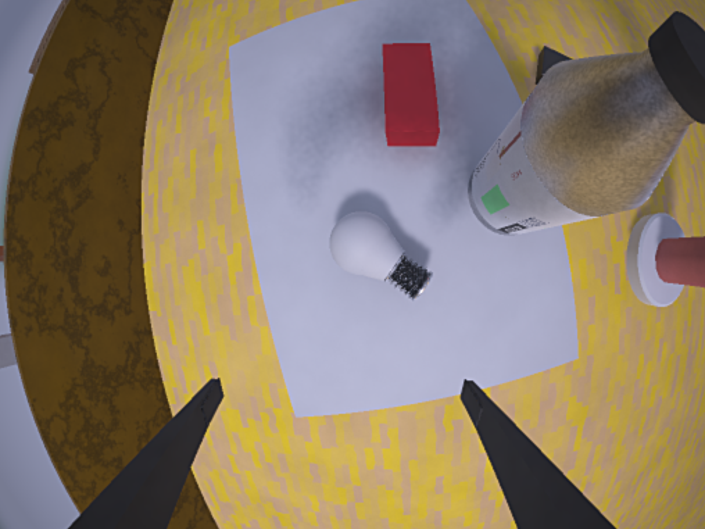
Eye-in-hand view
Let me know the depth of the bulb at x=375, y=253.
19.6 cm.
which one closer to camera, the block at x=410, y=95 or the bottle at x=594, y=135?
The bottle.
depth from camera for the spot at pixel x=400, y=325
23.5 cm.
How far away does the spot at pixel x=219, y=464 sit from the point where this was shot?
27.3 cm.
Which of the spot at pixel x=114, y=314 and the spot at pixel x=208, y=249 is at the greater distance from the camera?
The spot at pixel x=114, y=314.
Compute the depth of the spot at pixel x=353, y=78 in camera coordinates.
23.8 cm.
what depth is the spot at pixel x=182, y=286 at
27.2 cm.
If I'm looking through this camera, how far away is the spot at pixel x=261, y=163?
25.3 cm.
